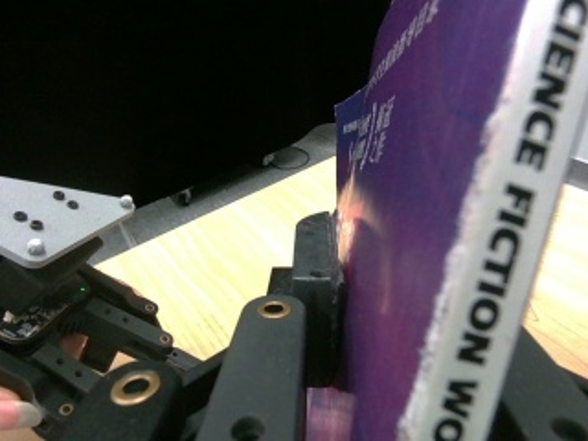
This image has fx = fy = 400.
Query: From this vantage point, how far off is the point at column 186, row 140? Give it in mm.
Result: 1400 millimeters
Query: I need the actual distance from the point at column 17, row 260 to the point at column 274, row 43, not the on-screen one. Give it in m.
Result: 1.398 meters
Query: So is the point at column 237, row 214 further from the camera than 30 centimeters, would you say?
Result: Yes
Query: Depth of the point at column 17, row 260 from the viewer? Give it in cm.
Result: 15.3 centimeters
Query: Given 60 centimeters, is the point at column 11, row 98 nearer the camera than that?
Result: No
